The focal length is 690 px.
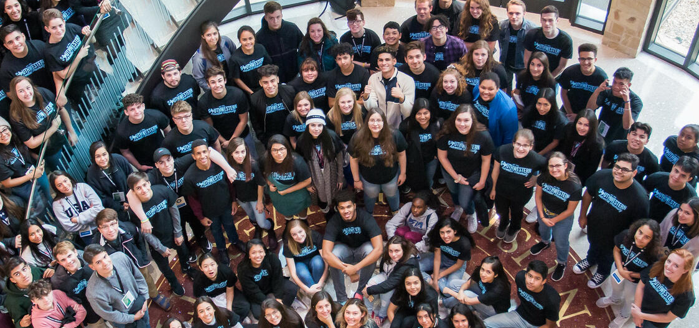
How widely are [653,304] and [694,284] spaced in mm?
1360

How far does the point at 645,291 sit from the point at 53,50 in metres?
5.19

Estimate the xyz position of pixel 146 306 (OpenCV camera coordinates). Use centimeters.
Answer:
(-173, 121, 581)

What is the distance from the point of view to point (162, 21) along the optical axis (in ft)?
22.1

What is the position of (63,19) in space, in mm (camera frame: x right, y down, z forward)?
(-2477, -1249, 5887)

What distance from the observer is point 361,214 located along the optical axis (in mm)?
6076

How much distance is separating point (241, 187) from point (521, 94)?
290cm

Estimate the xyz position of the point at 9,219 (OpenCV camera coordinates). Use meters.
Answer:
(-2.83, 0.46, 5.63)

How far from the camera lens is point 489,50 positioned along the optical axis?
266 inches

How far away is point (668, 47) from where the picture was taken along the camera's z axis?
8786mm

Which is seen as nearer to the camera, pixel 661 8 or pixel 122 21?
pixel 122 21

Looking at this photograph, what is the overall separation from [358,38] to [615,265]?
131 inches

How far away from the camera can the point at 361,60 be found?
7381 millimetres

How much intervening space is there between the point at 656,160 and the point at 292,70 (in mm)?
3700

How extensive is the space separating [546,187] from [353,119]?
1.80 m

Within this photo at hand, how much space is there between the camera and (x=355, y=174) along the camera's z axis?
6.61 metres

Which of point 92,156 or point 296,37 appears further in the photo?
point 296,37

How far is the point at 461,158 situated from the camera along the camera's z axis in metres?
6.28

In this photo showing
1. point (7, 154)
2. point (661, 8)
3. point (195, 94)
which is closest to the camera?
point (7, 154)

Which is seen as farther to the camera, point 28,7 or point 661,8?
point 661,8

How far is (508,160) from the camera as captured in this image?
19.7 feet

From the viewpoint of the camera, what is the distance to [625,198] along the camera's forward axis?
5597 millimetres

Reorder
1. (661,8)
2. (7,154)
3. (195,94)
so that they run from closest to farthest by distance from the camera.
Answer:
(7,154), (195,94), (661,8)
